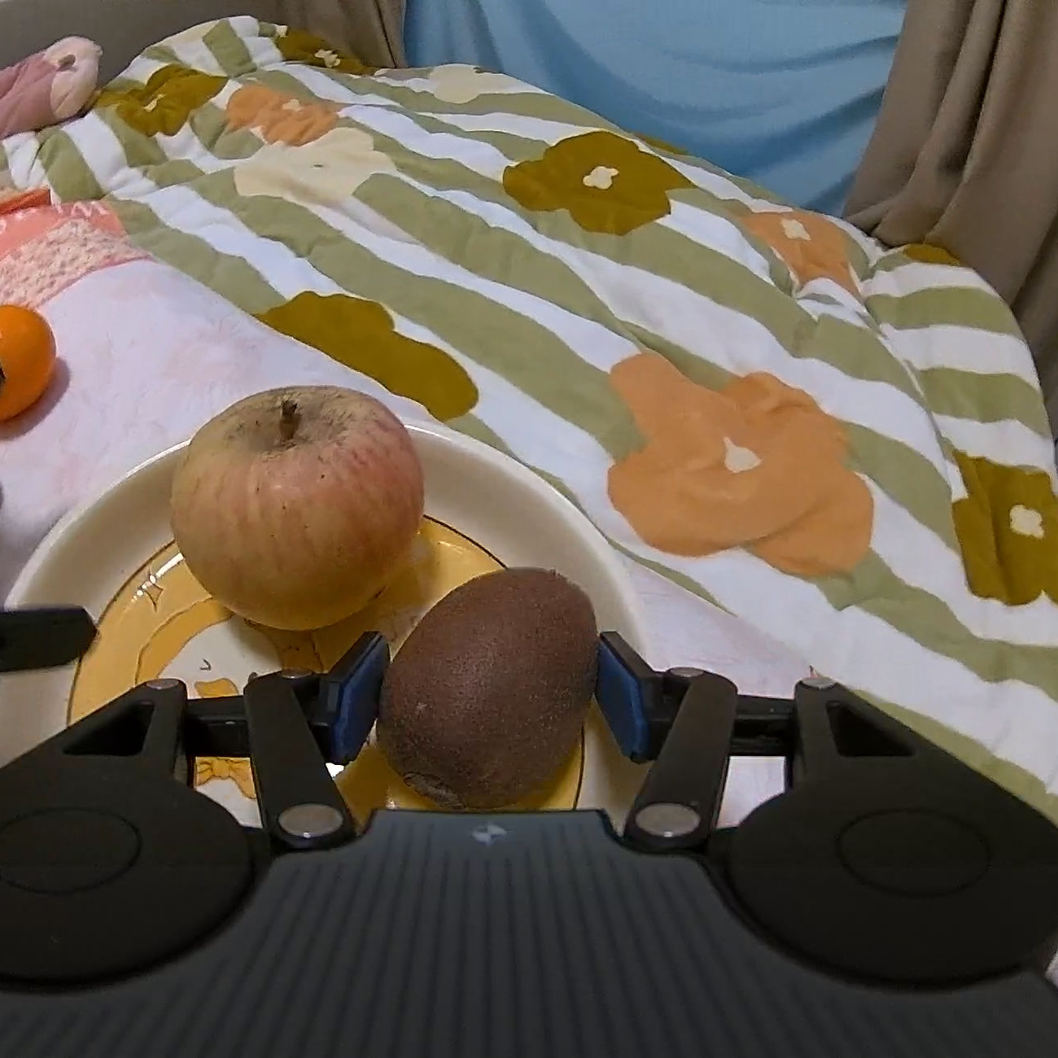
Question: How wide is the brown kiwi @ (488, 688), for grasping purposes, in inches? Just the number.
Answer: 1.7

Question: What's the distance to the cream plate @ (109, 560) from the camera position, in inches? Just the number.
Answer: 6.9

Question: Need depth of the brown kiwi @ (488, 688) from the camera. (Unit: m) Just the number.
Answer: 0.116

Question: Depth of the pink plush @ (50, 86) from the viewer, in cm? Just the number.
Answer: 65.6

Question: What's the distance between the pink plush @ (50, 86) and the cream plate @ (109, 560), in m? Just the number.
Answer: 1.082

